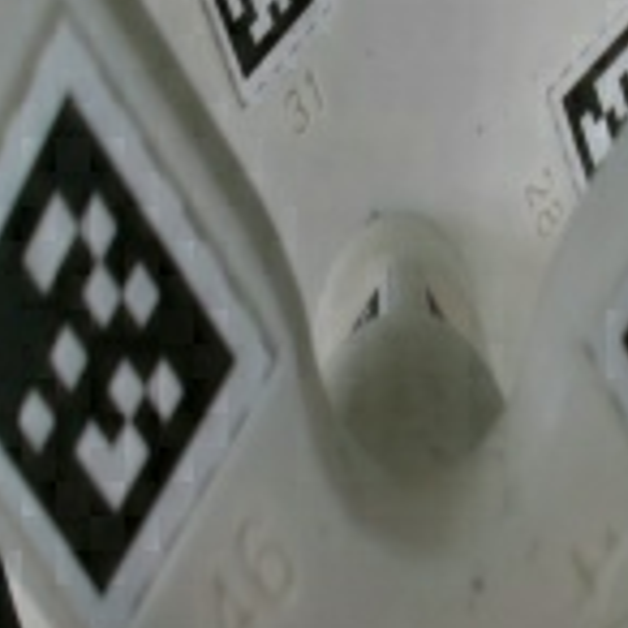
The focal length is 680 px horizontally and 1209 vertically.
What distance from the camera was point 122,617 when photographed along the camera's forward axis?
0.219 ft

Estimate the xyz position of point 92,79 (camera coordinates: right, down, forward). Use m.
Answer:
(-0.018, -0.011, 0.058)

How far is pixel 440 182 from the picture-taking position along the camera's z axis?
6.29 inches

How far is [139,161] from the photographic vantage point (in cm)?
5.9

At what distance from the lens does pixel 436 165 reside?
159mm

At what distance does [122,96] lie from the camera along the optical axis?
0.058 meters

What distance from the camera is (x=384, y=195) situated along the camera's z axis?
16.1 centimetres

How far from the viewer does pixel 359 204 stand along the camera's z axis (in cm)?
16.2

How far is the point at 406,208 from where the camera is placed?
0.161m

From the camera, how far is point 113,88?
58 mm
